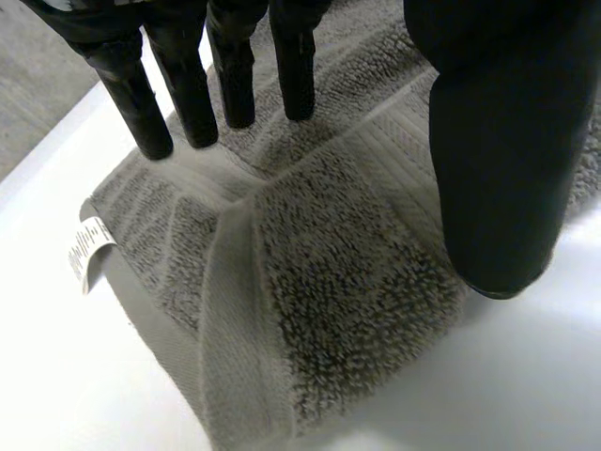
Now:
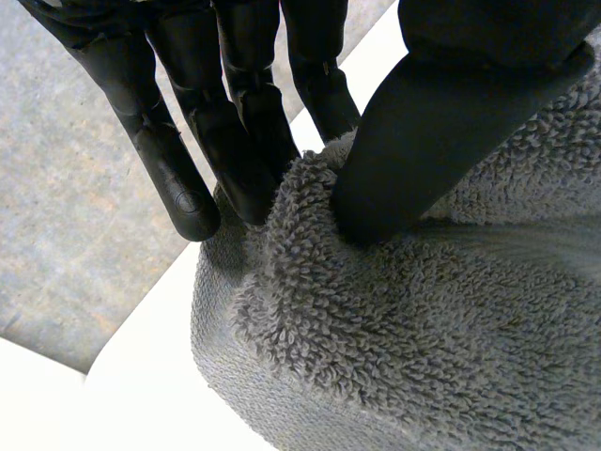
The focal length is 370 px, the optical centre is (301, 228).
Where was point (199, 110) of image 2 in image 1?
moved
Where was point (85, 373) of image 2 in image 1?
out of view
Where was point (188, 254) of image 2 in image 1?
out of view
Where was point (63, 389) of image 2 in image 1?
out of view
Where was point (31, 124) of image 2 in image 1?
out of view
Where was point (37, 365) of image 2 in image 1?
out of view
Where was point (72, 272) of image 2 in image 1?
out of view
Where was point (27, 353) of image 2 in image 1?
out of view
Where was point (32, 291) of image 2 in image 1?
out of view
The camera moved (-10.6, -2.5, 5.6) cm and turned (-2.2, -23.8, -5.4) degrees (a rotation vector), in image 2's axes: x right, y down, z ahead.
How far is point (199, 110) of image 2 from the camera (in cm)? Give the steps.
In image 1: it moved, so can't triangulate
Estimated depth ~ 12.3 cm
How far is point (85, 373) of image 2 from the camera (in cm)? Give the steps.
In image 1: out of view, so can't triangulate
Estimated depth ~ 62.6 cm
